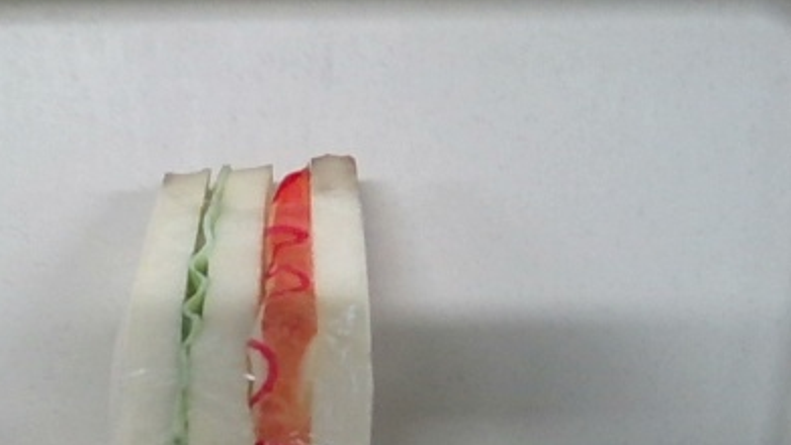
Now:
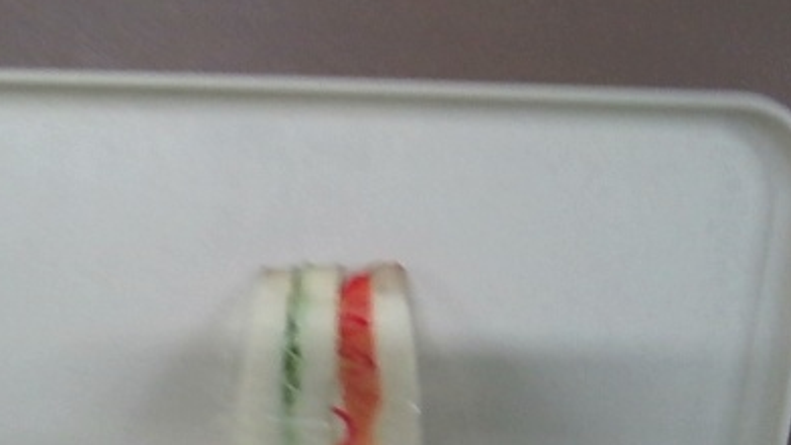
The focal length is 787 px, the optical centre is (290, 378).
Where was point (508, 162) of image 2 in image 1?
[503, 65]
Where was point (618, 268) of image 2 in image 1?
[641, 190]
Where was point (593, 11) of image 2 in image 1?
out of view
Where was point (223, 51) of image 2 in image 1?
out of view
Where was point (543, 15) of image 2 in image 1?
out of view
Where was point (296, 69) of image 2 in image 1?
out of view
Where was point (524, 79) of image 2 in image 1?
out of view
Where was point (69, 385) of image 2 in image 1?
out of view
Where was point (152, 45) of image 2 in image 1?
out of view
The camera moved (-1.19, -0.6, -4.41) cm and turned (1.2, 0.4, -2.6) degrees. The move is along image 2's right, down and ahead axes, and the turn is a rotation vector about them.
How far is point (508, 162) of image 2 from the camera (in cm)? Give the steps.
In image 1: (503, 65)
Lens distortion: small
Without the rotation = (503, 65) rotated by (-1.2, -0.4, 2.6) degrees = (509, 94)
Shift in y = 94 − 162 = -68 px
Pixels from centre = 94 − 378 = -284 px
Depth = (focal length × move down − pixels from centre × move ahead) / shift = (787 × (-0.6) − (-284) × (-4.41)) / (-68) = (-472.2 − 1252.44) / (-68) = -1724.64 / (-68) = 25.4 cm
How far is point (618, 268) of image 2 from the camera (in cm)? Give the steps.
In image 1: (641, 190)
Lens distortion: small
Without the rotation = (641, 190) rotated by (-1.2, -0.4, 2.6) degrees = (641, 224)
Shift in y = 224 − 268 = -44 px
Pixels from centre = 224 − 378 = -154 px
Depth = (focal length × move down − pixels from centre × move ahead) / shift = (787 × (-0.6) − (-154) × (-4.41)) / (-44) = (-472.2 − 679.14) / (-44) = -1151.34 / (-44) = 26.2 cm
